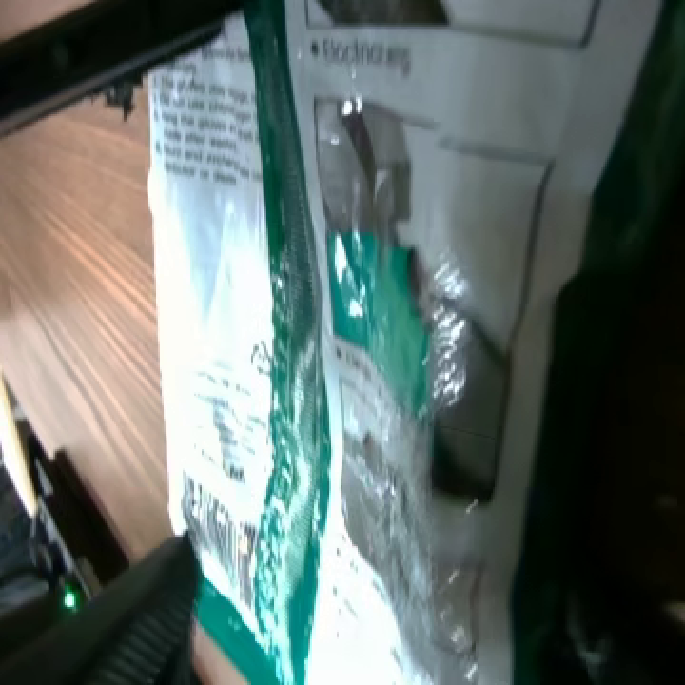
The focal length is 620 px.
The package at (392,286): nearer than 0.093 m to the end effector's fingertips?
yes
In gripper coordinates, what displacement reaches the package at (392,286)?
0.004 m right / 0.043 m up / 0.008 m forward
